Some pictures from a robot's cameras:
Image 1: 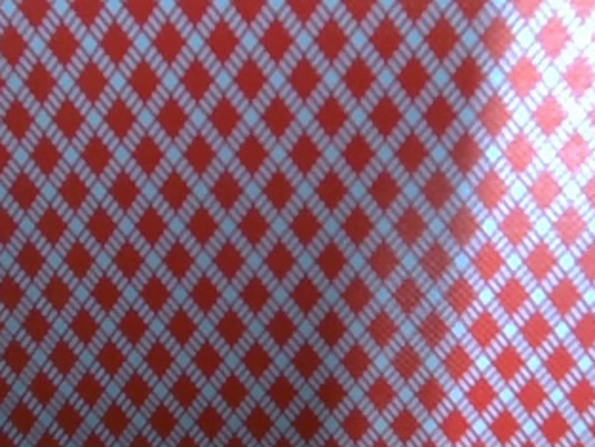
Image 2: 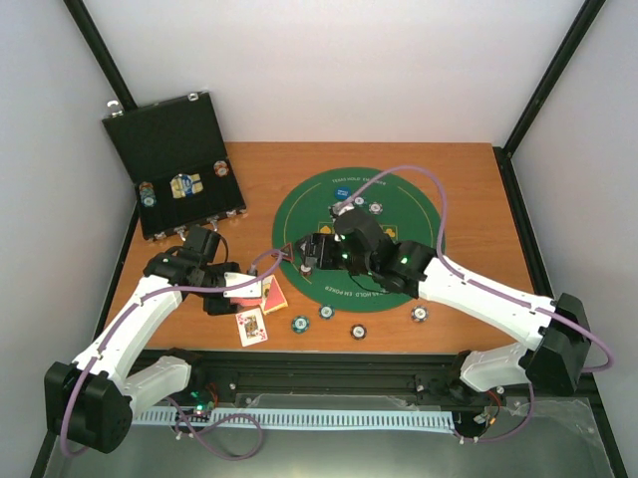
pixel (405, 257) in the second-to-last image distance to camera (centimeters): 5.6
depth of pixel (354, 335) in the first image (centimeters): 5.8
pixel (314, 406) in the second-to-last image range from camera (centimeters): 6.0
